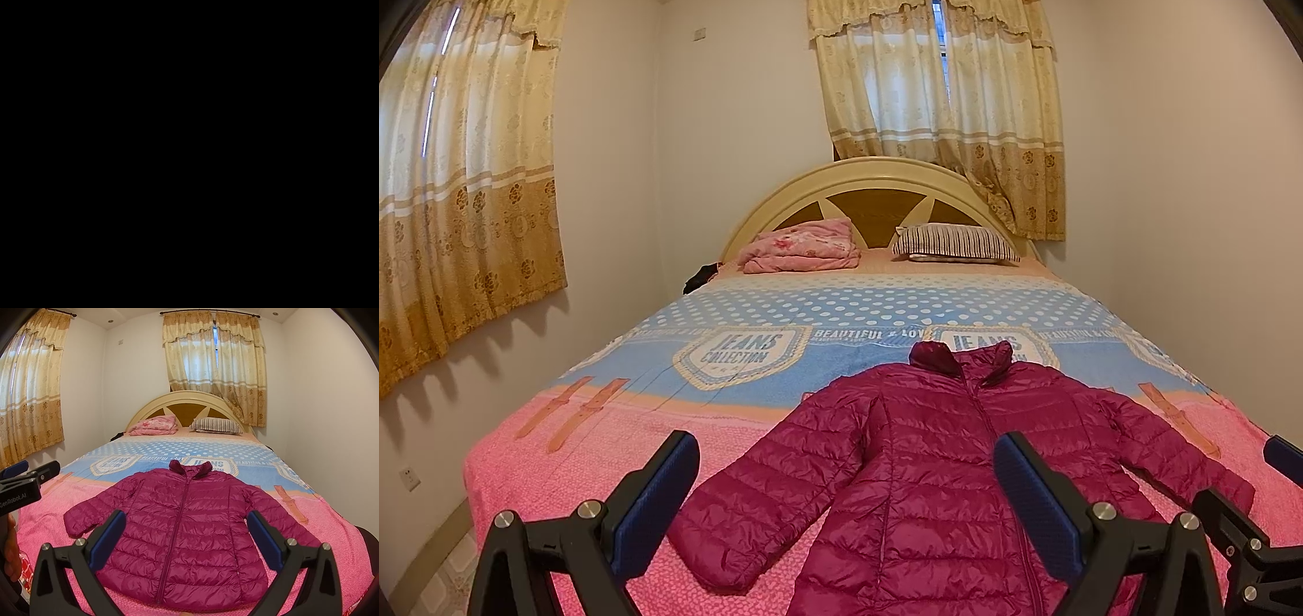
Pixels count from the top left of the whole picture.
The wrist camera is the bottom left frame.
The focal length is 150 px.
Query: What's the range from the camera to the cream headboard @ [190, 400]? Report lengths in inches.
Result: 72.8 inches
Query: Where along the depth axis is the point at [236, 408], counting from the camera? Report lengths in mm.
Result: 1788 millimetres
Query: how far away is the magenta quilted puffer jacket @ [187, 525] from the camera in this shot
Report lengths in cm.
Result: 36.6 centimetres
